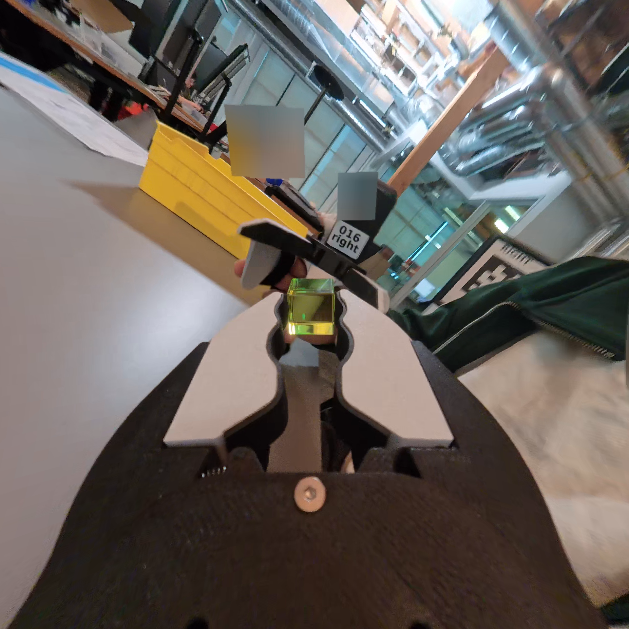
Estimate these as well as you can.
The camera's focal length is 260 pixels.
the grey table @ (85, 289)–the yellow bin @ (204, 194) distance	279 mm
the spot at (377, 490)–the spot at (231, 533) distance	27 mm
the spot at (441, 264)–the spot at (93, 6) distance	4548 mm
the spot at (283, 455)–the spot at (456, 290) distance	911 mm
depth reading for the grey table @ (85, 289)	200 mm
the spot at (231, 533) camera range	45 mm
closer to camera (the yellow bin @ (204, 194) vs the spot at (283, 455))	the spot at (283, 455)
